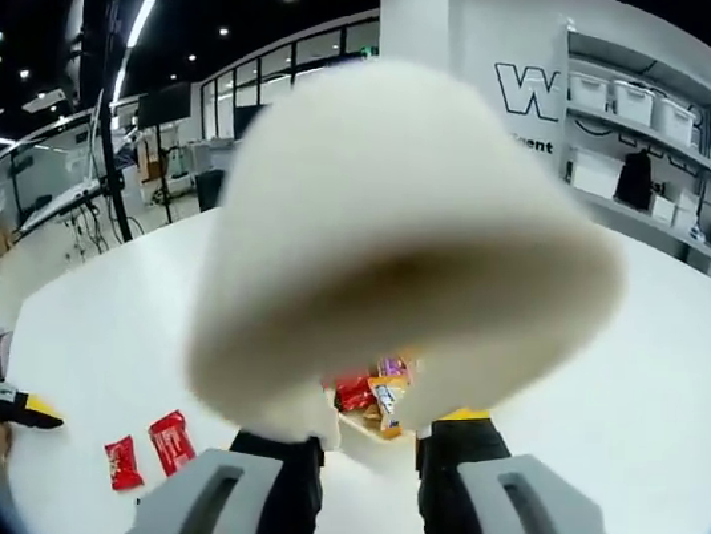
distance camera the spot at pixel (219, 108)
4.62 m

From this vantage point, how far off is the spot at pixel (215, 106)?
4.53 m

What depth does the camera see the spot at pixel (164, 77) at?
3.34 m

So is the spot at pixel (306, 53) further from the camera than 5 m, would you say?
no

